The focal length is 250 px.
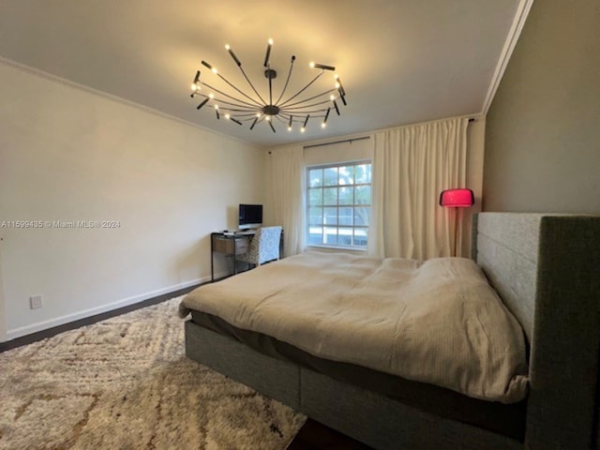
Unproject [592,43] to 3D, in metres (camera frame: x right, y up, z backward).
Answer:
(1.08, 0.67, -0.92)

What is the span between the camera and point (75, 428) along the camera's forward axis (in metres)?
1.32

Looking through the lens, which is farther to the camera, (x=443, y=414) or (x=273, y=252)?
(x=273, y=252)

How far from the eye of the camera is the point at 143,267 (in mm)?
3203

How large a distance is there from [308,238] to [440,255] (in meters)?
2.23

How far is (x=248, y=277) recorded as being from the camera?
207cm

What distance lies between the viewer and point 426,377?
39.1 inches

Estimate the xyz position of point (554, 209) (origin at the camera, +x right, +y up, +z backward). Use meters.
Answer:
(1.25, 0.08, -1.22)

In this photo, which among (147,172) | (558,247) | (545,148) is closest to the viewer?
(558,247)

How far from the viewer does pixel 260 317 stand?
144cm

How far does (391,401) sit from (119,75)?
336cm

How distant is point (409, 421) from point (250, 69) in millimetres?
2737

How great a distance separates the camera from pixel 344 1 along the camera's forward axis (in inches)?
60.5

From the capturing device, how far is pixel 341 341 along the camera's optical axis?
1182mm

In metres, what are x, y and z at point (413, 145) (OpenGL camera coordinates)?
(1.67, 1.16, -3.64)

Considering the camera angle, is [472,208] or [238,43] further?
[472,208]

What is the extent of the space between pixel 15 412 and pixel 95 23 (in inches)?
98.7

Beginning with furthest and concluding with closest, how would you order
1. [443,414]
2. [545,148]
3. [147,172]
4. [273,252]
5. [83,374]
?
[273,252] → [147,172] → [83,374] → [545,148] → [443,414]

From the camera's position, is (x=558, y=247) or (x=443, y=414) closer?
(x=558, y=247)

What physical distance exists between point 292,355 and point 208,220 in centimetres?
314

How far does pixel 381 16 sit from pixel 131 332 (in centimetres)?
328

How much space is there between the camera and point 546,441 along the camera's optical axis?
84cm

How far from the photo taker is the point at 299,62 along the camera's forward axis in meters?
2.15
